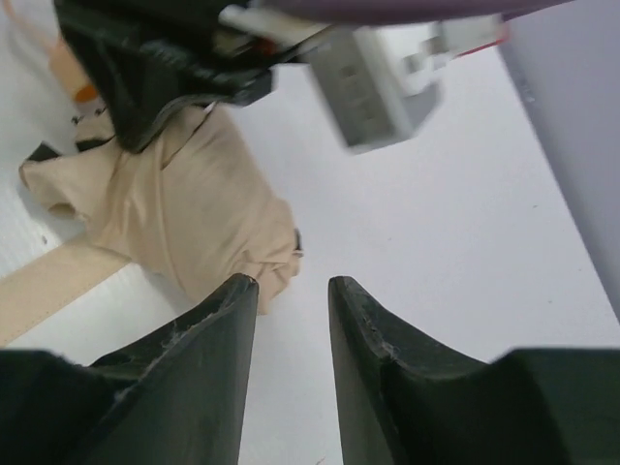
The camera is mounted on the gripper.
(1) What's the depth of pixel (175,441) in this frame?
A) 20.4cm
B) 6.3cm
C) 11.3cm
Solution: B
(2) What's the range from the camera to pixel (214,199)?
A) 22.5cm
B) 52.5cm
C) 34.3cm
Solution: A
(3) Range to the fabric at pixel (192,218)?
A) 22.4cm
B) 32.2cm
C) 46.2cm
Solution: A
